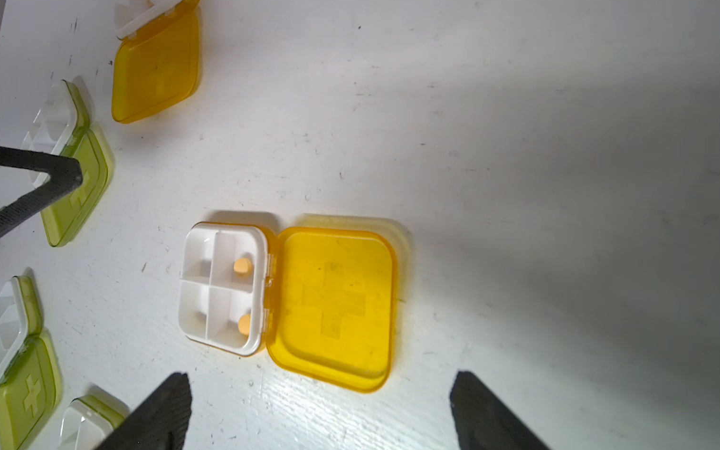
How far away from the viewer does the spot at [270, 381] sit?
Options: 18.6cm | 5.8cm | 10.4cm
18.6cm

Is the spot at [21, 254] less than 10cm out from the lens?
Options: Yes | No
No

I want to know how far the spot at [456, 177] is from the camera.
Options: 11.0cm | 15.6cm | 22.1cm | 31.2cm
15.6cm

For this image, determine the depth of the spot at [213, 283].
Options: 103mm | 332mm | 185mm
185mm

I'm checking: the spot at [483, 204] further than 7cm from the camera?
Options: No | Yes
Yes

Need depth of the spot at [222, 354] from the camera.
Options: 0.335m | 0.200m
0.200m

